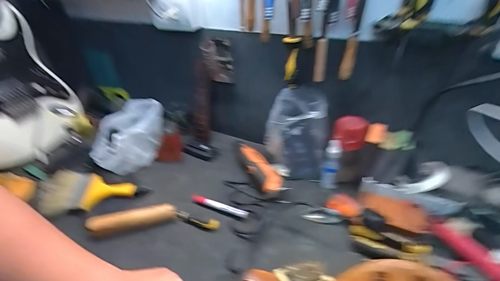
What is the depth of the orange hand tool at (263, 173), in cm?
65.8
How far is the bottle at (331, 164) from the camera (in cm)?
60.8
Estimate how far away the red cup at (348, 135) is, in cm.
58.0
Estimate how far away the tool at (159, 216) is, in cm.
54.8
